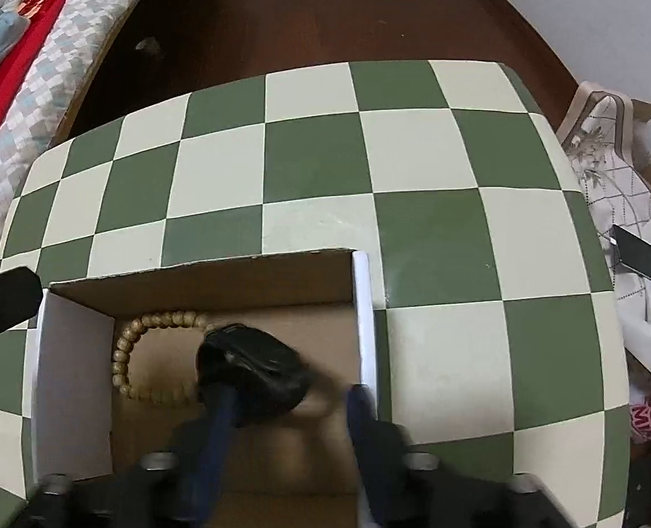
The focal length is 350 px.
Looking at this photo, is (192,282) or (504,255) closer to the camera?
(192,282)

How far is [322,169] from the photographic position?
24.9 centimetres

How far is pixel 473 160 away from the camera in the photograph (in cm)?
24.1

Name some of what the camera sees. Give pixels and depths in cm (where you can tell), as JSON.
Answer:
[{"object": "tan wooden bead bracelet", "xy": [130, 361]}, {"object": "green-and-cream checkered tabletop", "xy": [406, 172], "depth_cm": 24.1}, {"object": "looped strap", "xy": [254, 367], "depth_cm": 14.2}]

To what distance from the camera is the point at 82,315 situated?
0.607 feet

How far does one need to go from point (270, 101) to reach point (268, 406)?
0.246 m

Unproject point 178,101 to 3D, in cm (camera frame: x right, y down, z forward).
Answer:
(-13.7, -16.4, 30.0)

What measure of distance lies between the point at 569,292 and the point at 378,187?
0.151 m

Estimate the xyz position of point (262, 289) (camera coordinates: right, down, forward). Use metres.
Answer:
(-0.033, 0.013, 0.186)

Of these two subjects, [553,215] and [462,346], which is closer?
[462,346]

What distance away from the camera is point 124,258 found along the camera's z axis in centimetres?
24.1

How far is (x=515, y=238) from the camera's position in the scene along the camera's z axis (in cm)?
21.6

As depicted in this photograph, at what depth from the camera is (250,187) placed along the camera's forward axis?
24.9 centimetres

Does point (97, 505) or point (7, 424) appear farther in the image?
point (7, 424)

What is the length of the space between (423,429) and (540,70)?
1.236 m

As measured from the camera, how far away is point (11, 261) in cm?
26.1

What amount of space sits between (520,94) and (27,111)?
64.2cm

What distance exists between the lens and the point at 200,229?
24.1 cm
